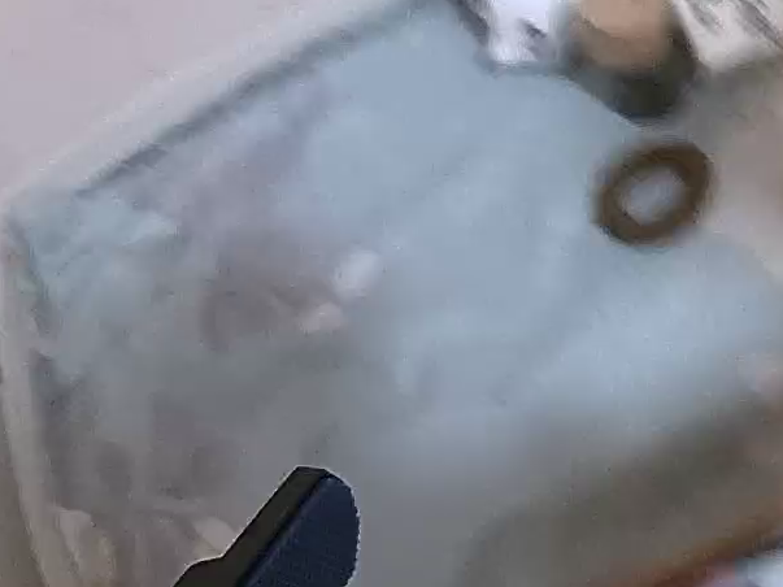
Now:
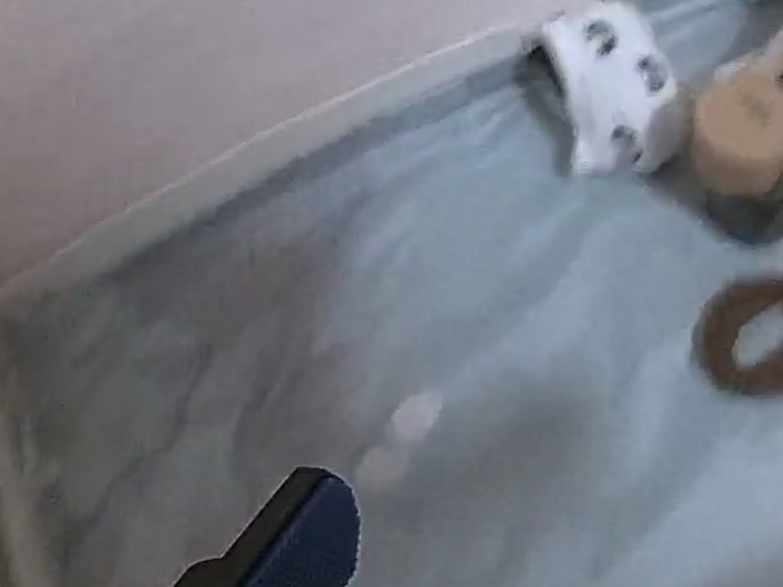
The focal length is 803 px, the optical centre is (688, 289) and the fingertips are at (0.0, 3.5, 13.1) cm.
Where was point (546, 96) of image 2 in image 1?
[469, 4]
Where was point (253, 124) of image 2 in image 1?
[222, 38]
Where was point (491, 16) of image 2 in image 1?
out of view
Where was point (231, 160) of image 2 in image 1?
[205, 69]
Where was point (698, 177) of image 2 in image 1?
[596, 64]
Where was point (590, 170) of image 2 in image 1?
[508, 65]
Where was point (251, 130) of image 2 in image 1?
[220, 43]
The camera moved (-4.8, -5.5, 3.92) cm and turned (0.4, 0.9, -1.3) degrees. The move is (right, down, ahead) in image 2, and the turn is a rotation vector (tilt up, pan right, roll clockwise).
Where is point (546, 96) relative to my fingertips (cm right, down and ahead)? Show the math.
In image 1: (469, 4)
Lens distortion: too large to triangulate
Depth by eye ~ 32.3 cm
Right of the camera ~ -5.9 cm
Down from the camera ~ -8.0 cm
From the fingertips = (right, down, depth) - fingertips = (-5.9, -8.0, 32.3) - (0.0, 3.5, 13.1) = (-5.9, -11.5, 19.2) cm
If I closed now, would that point be between the fingertips? no
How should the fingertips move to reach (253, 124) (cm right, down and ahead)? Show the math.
In image 1: (222, 38)
Lens distortion: too large to triangulate
Depth by eye ~ 25.9 cm
Right of the camera ~ -15.9 cm
Down from the camera ~ -6.0 cm
From the fingertips = (right, down, depth) - fingertips = (-15.9, -6.0, 25.9) - (0.0, 3.5, 13.1) = (-15.9, -9.5, 12.8) cm
If I closed now, would that point be between the fingertips? no
